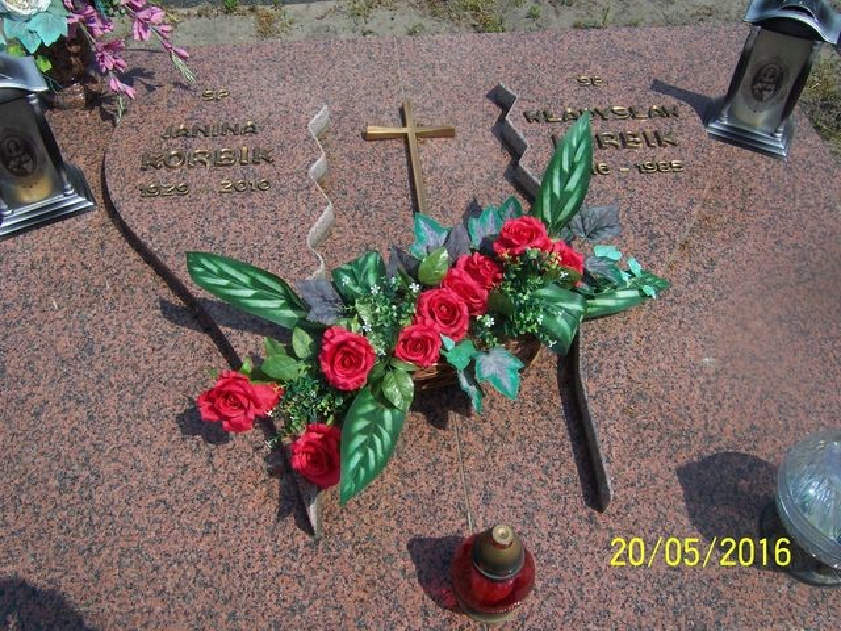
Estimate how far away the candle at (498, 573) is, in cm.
95.6
